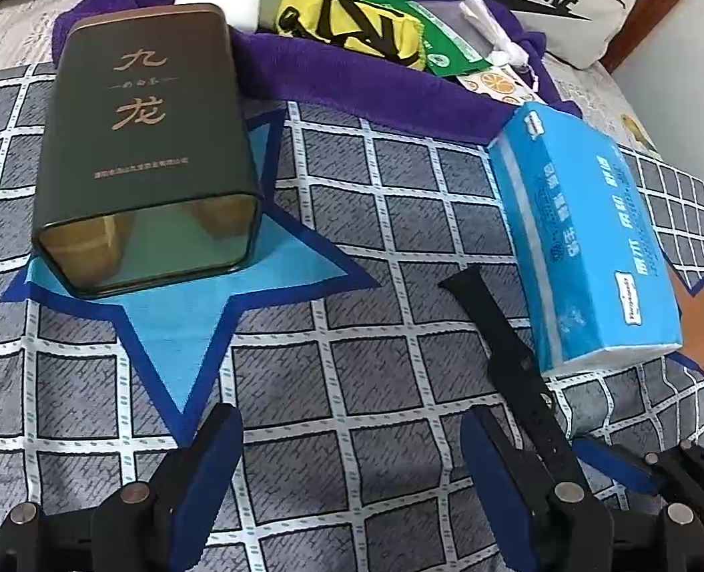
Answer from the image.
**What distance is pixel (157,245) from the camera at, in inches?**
approximately 5.2 in

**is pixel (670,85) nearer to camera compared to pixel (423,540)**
nope

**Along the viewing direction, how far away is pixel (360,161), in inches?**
approximately 8.7 in

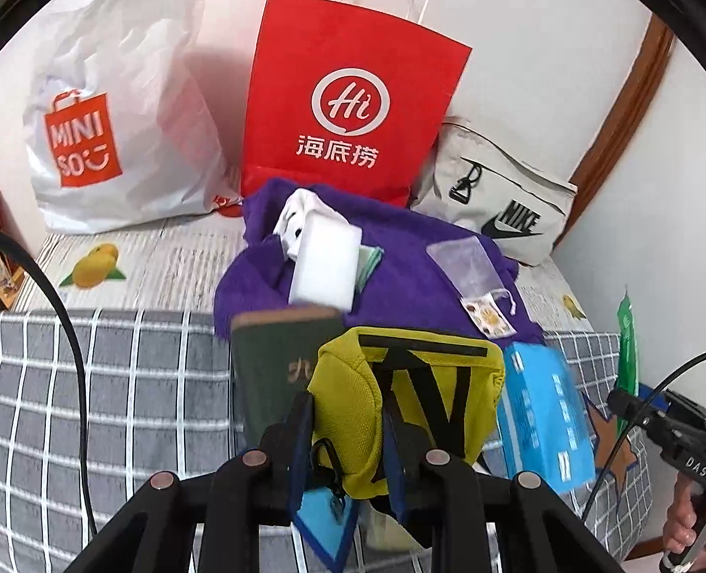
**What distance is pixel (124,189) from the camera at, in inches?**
approximately 9.0 in

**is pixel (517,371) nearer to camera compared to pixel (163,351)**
nope

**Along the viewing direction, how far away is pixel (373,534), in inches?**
approximately 6.4 in

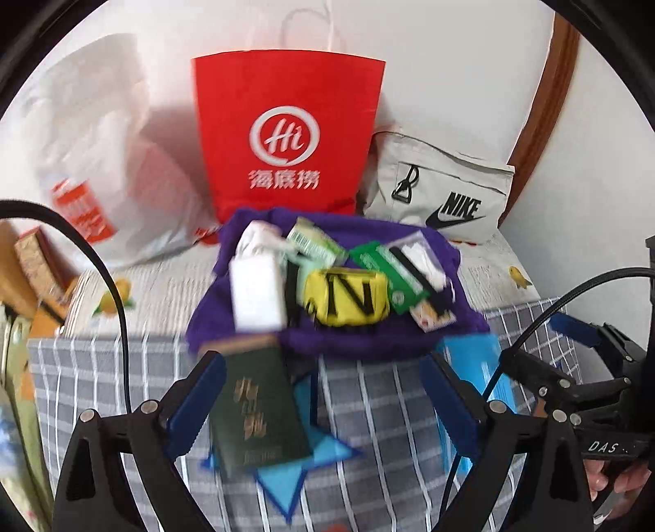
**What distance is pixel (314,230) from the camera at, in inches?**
approximately 12.9 in

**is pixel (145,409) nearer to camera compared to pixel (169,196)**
yep

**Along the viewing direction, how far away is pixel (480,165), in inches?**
approximately 14.0 in

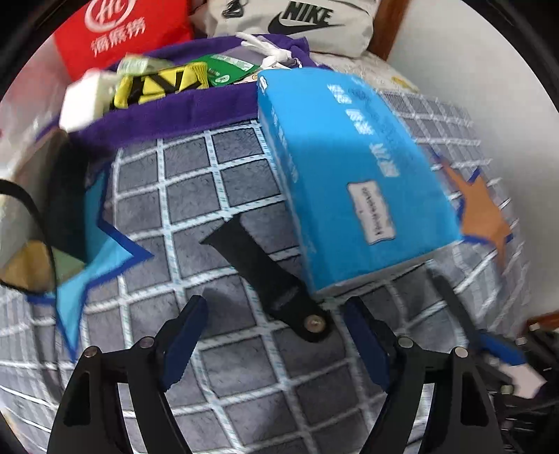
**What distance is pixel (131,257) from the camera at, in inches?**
approximately 4.7 in

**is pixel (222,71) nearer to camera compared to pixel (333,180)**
nope

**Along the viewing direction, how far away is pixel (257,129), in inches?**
approximately 6.6 in

